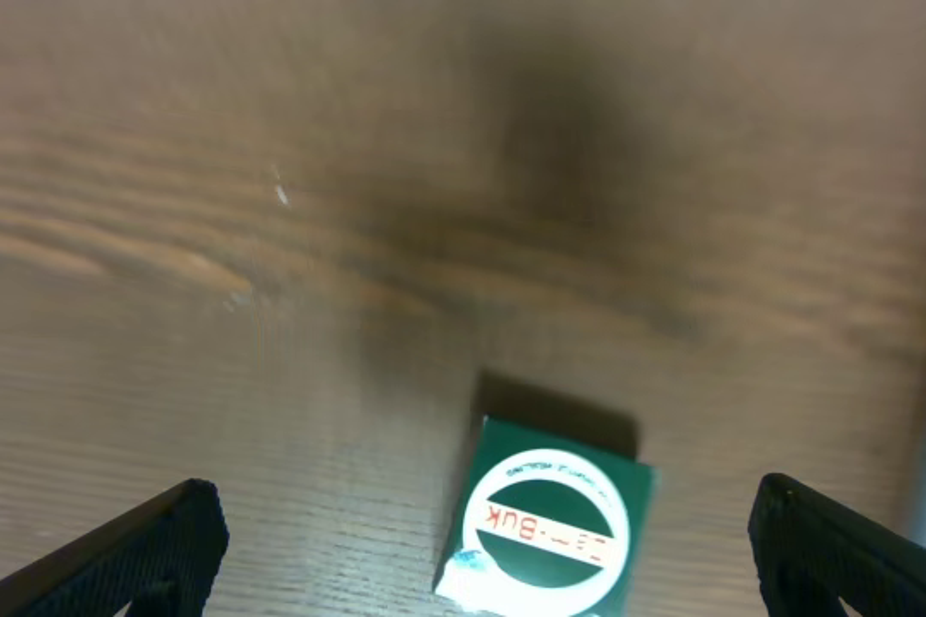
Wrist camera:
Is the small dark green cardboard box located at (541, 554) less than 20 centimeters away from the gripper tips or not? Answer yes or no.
yes
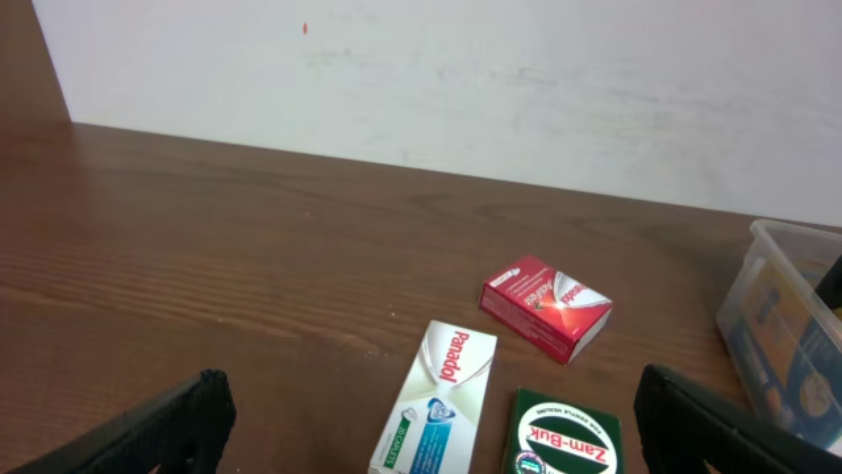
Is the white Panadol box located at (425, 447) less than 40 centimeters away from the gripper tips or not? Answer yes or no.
yes
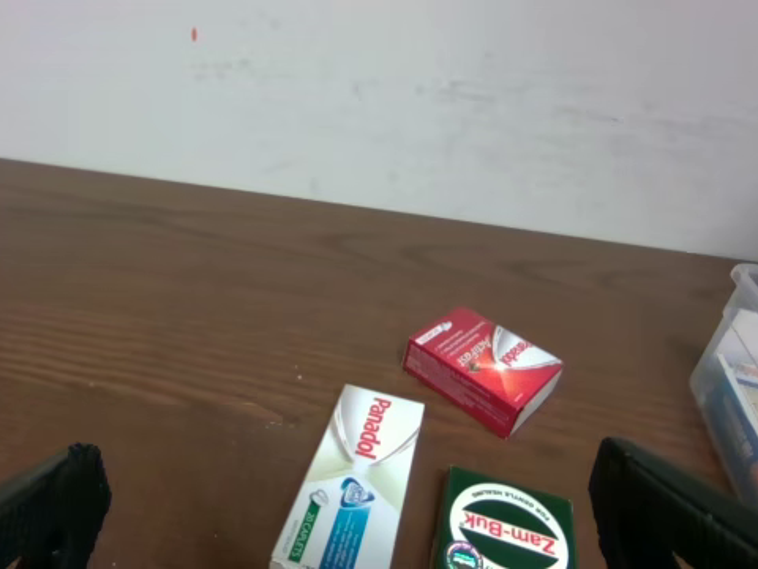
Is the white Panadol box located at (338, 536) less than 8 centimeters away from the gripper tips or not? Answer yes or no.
no
